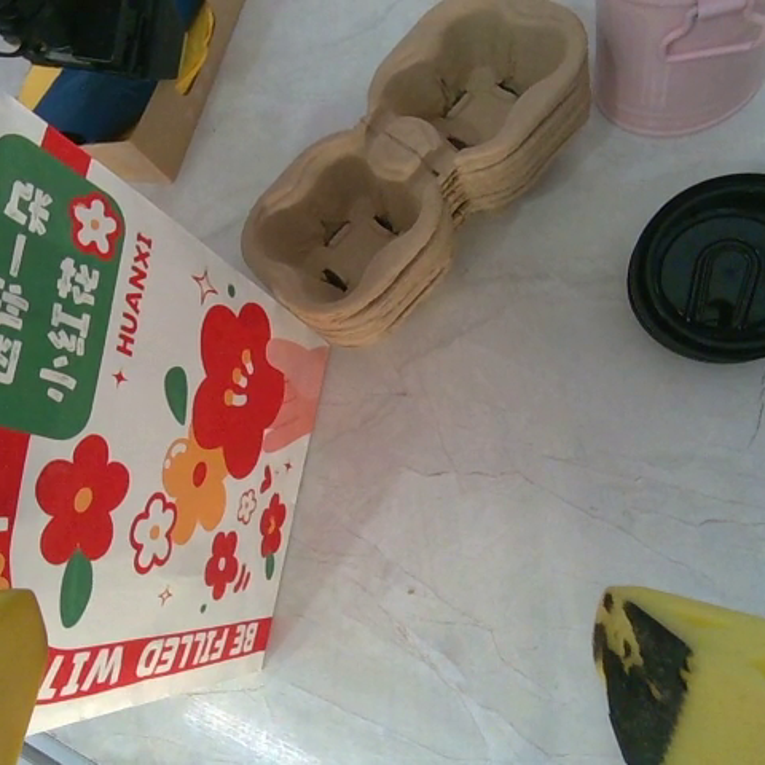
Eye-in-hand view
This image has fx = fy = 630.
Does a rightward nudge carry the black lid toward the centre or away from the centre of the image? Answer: away from the centre
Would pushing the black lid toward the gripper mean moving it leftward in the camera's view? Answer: yes
